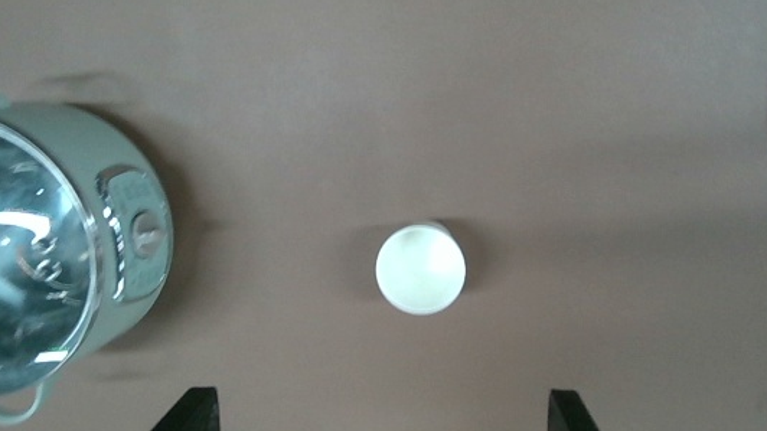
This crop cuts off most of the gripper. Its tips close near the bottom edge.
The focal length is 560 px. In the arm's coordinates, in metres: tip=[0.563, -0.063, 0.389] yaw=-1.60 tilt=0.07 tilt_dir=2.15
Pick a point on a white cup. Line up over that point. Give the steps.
White cup: pixel (421, 263)
Spot straight below the gripper: (430, 228)
Offset right in the picture ≈ -0.007 m
Offset up in the picture ≈ -0.029 m
Picture right, in the arm's axes = (cos(yaw), sin(yaw)) = (cos(-1.60), sin(-1.60)) = (-0.029, -1.000)
Picture up, in the arm's axes = (-sin(yaw), cos(yaw)) = (1.000, -0.029)
Move = offset right × picture right + offset up × picture up = -0.007 × (-0.029, -1.000) + (-0.029) × (1.000, -0.029) = (-0.029, 0.008) m
Goal = tip + move = (0.563, -0.063) + (-0.029, 0.008) = (0.534, -0.055) m
Distance to move = √((-0.029)² + 0.008²) = 0.030 m
Lined up already (within 0.02 m)? 0.030 ≥ 0.02, so no
